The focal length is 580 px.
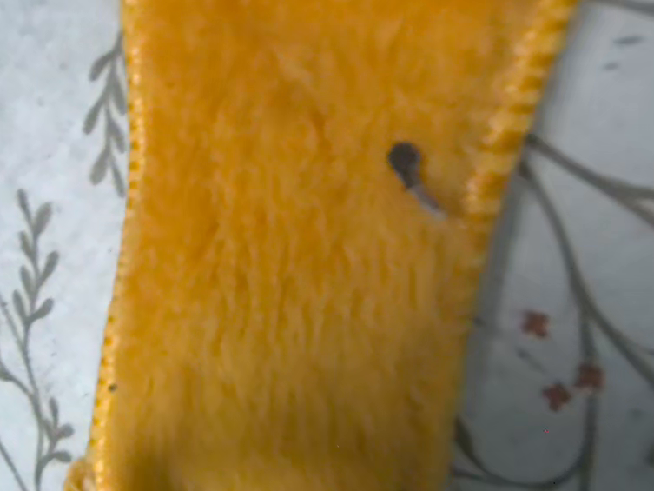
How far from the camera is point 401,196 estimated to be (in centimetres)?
8.6

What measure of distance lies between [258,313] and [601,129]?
53 mm

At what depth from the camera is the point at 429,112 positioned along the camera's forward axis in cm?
8.2

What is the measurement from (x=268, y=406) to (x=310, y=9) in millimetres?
57

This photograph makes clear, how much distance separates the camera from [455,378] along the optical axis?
9.2 cm

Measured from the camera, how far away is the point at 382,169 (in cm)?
8.5

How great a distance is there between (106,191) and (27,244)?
0.073 feet

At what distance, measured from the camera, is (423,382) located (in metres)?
0.09

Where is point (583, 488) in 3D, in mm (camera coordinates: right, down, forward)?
(36, 32, 93)

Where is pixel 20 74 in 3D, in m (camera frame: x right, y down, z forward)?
(-0.057, -0.029, 0.099)

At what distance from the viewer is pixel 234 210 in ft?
0.29

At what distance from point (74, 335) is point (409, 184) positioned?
71 millimetres

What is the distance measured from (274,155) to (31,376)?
7.2 centimetres

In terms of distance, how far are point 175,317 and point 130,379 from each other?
0.57 inches

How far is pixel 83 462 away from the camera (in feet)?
0.38

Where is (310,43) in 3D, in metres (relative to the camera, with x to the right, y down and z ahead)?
(-0.003, -0.027, 0.082)

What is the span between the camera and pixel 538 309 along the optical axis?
0.09 m

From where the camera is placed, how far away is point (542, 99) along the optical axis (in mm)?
81
